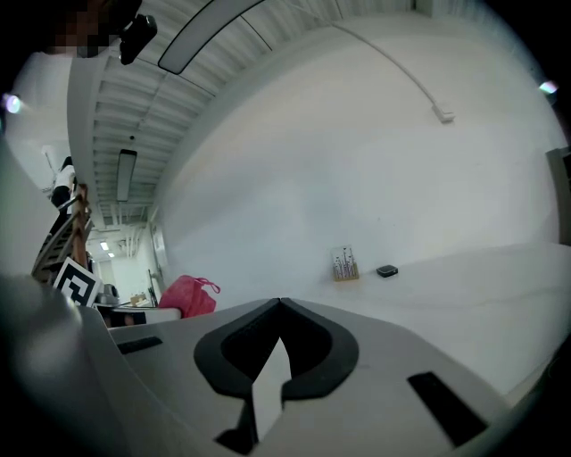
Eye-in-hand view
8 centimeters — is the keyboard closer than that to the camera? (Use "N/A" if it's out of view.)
N/A
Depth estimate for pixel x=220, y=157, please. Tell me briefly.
The distance between the lens and pixel x=220, y=157 is 87.9 centimeters.
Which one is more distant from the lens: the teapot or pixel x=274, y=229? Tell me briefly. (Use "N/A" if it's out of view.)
N/A
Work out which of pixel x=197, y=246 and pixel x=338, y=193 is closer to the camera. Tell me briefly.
Comparing pixel x=197, y=246 and pixel x=338, y=193, the smaller distance from the camera belongs to pixel x=338, y=193.
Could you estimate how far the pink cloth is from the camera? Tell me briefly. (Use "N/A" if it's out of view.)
The depth of the pink cloth is 18.4 centimeters.
